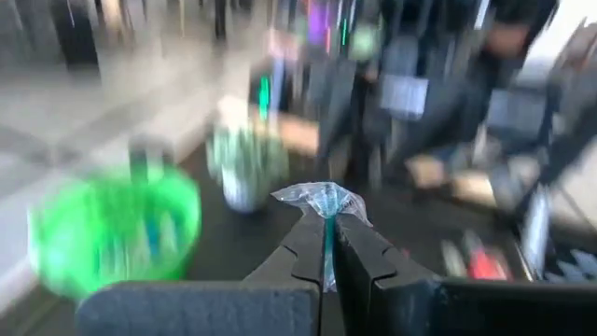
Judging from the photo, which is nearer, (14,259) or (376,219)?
(376,219)

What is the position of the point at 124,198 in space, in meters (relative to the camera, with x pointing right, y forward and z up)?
(-0.241, 0.411, -0.038)

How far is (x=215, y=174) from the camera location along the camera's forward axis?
1.794 ft

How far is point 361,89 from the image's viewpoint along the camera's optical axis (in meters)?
0.240

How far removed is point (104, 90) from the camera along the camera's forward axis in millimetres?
2806

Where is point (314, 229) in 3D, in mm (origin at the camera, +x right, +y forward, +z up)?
(4, 84, -16)

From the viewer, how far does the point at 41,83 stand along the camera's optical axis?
2688 mm

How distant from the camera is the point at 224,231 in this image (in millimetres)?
530

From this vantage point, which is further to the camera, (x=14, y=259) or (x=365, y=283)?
(x=14, y=259)

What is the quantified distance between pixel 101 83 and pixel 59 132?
3.105ft

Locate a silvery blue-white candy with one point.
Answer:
(325, 198)

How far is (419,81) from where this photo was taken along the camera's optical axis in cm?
20.2

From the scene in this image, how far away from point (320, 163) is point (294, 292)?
2.326 feet

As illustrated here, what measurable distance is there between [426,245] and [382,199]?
13.5 cm

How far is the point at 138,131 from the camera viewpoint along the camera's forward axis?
2347 mm

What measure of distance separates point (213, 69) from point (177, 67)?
40.4 cm

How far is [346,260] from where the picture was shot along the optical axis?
79 mm

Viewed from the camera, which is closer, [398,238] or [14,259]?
[398,238]
